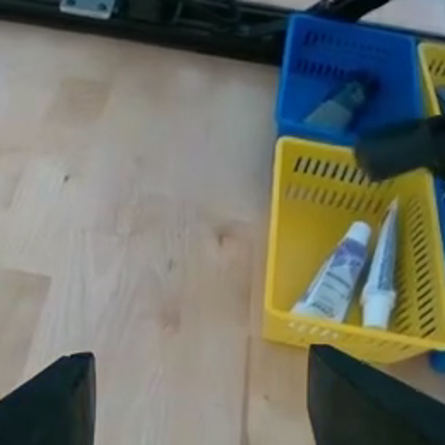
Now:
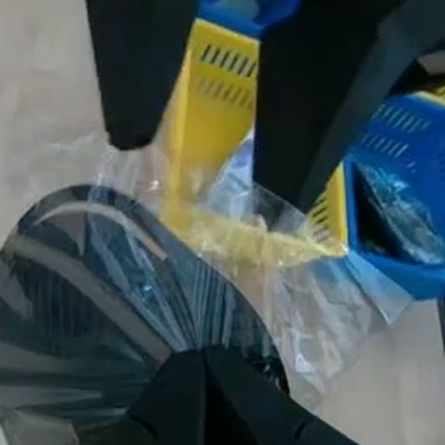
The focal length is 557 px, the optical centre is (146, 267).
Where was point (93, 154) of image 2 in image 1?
[198, 265]
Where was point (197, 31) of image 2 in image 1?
[284, 148]
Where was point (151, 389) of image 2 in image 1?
on the gripper
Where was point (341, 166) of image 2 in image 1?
[442, 259]
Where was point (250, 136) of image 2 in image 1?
[349, 234]
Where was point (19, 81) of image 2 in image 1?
[132, 207]
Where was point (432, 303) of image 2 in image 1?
out of view
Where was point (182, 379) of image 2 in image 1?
on the gripper
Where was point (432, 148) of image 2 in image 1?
out of view
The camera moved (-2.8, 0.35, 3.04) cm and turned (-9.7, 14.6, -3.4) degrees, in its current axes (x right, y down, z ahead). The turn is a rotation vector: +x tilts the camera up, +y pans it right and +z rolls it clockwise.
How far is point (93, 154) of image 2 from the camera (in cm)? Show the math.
In image 1: (198, 265)
Lens distortion: small
With the camera's turn undone = (198, 265) rotated by (9.7, -14.6, 3.4) degrees = (57, 168)
Disparity in x = 57 - 93 = -36 px
Pixels from centre = 57 - 146 = -89 px
Depth = (focal length · move right - pixels from centre · move ahead) / disparity = (557 · (-2.8) - (-89) · 3.04) / (-36) = (-1559.6 - (-270.56)) / (-36) = -1289.04 / (-36) = 35.8 cm
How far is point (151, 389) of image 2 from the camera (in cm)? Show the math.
In image 1: it moves with the camera, so can't triangulate
Depth by eye ≈ 8.5 cm
